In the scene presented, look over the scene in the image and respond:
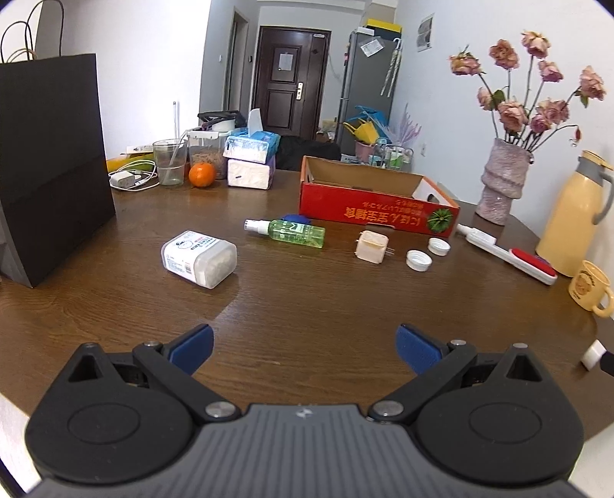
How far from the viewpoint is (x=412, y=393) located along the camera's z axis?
0.065 meters

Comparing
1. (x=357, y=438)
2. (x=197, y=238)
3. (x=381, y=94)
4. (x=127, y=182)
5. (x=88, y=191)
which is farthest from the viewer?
(x=381, y=94)

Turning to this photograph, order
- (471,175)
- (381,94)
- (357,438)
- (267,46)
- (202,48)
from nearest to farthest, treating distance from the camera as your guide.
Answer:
1. (357,438)
2. (471,175)
3. (202,48)
4. (381,94)
5. (267,46)

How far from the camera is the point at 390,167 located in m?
2.060

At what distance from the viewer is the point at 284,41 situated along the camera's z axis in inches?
147.29

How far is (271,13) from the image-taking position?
3.421 m

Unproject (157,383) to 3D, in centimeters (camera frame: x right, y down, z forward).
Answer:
(-4.4, 3.7, 7.0)

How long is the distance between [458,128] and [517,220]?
2.886ft

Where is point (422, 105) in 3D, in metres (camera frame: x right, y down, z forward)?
(0.934, -1.202, 1.947)

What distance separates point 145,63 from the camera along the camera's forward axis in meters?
2.120

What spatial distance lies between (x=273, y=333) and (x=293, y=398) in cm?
8.1

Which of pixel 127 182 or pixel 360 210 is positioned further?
pixel 127 182

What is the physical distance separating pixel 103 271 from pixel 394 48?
3339 millimetres

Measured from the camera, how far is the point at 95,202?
1.358ft

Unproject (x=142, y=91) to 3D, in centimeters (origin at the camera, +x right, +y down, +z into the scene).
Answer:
(-170.5, -171.9, 228.5)

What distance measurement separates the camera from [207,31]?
6.721 feet

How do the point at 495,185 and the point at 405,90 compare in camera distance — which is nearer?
the point at 495,185

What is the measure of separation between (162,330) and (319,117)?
4824 millimetres

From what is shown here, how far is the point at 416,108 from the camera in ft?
6.742

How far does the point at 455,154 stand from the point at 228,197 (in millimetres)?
1416

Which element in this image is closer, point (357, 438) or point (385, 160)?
point (357, 438)

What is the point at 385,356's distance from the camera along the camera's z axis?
285 millimetres

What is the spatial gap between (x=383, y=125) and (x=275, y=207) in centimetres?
240.6
